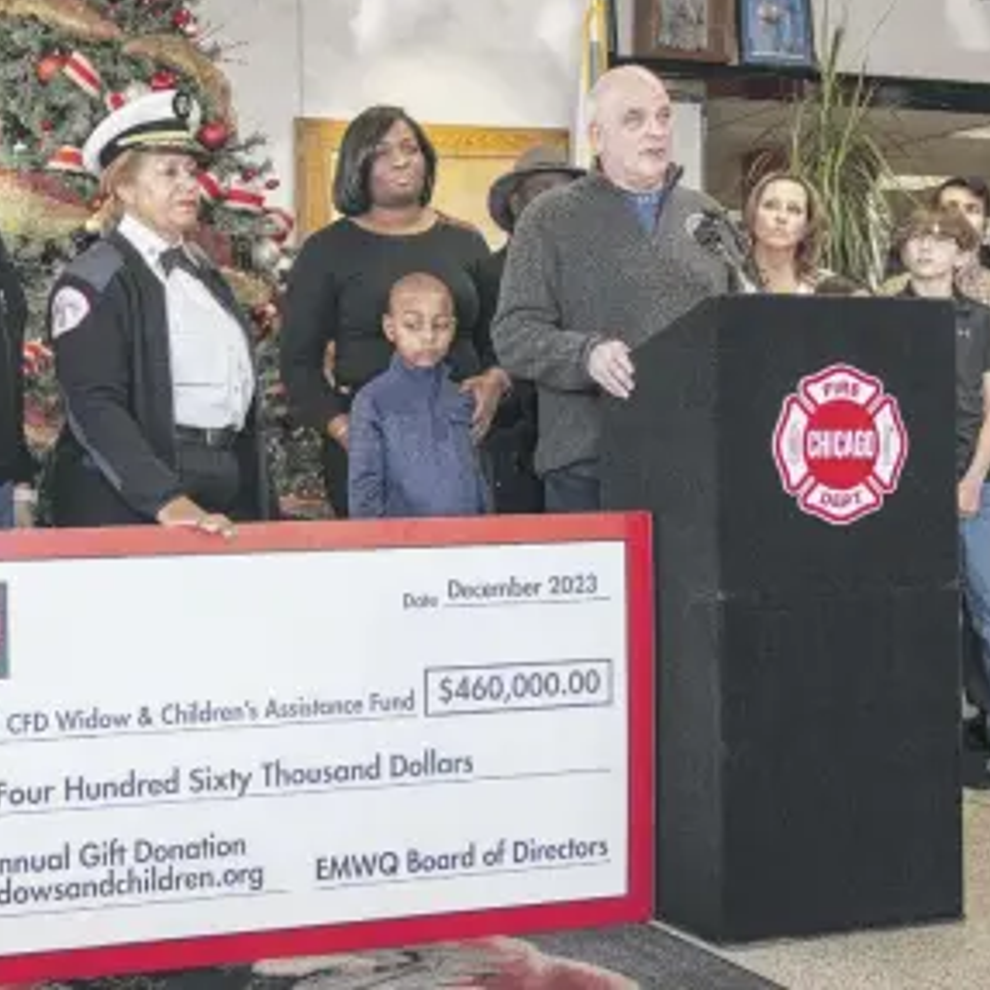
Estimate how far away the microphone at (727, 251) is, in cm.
318.6
